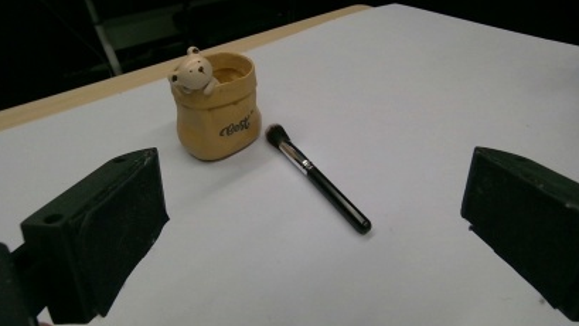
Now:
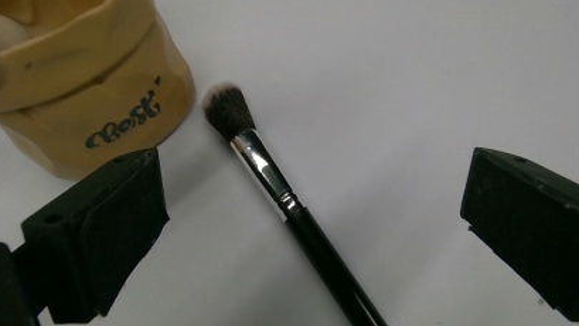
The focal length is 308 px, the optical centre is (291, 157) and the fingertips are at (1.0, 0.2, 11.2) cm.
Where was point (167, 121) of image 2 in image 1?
[250, 135]
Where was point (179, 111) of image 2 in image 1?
[254, 133]
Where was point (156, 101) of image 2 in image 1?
[249, 121]
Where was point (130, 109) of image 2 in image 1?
[240, 120]
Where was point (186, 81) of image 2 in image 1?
[259, 119]
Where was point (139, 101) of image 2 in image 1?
[244, 118]
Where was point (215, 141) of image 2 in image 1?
[270, 149]
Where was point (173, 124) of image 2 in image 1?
[251, 137]
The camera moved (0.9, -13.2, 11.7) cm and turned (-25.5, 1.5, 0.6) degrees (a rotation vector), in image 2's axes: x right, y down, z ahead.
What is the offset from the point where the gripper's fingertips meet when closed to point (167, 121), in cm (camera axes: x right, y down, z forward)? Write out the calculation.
In image 1: (250, 135)
Lens distortion: small
With the camera's turn undone = (250, 135) rotated by (25.5, -1.5, -0.6) degrees = (234, -18)
Disparity in y = -18 − 121 = -139 px
Pixels from centre = -18 − 157 = -175 px
Depth = (focal length × move down − pixels from centre × move ahead) / disparity = (308 × (-13.2) − (-175) × 11.7) / (-139) = (-4065.6 − (-2047.5)) / (-139) = -2018.1 / (-139) = 14.5 cm
Right of the camera = (x − centre x) × depth / focal length = (167 − 291) × 14.5 / 308 = -5.8 cm
Down from the camera = (y − centre y) × depth / focal length = (121 − 157) × 14.5 / 308 = -1.7 cm
Offset = (right, down, depth) − fingertips = (-5.8, -1.7, 14.5) − (1.0, 0.2, 11.2) = (-6.8, -1.9, 3.3) cm
If I closed now, would that point be between the fingertips? no
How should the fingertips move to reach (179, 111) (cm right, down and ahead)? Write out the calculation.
In image 1: (254, 133)
Lens distortion: small
With the camera's turn undone = (254, 133) rotated by (25.5, -1.5, -0.6) degrees = (238, -20)
Disparity in y = -20 − 111 = -131 px
Pixels from centre = -20 − 157 = -177 px
Depth = (focal length × move down − pixels from centre × move ahead) / disparity = (308 × (-13.2) − (-177) × 11.7) / (-131) = (-4065.6 − (-2070.9)) / (-131) = -1994.7 / (-131) = 15.2 cm
Right of the camera = (x − centre x) × depth / focal length = (179 − 291) × 15.2 / 308 = -5.5 cm
Down from the camera = (y − centre y) × depth / focal length = (111 − 157) × 15.2 / 308 = -2.3 cm
Offset = (right, down, depth) − fingertips = (-5.5, -2.3, 15.2) − (1.0, 0.2, 11.2) = (-6.5, -2.5, 4.0) cm
If I closed now, would that point be between the fingertips? no
